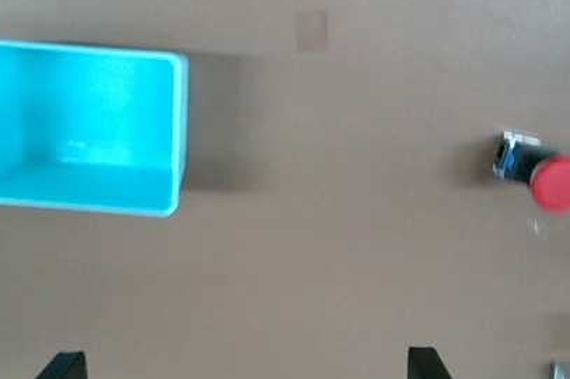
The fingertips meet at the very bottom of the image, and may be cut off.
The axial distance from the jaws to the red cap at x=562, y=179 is 196 millimetres.
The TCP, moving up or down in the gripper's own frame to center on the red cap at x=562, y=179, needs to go 30 millimetres up.
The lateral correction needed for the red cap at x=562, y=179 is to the right.
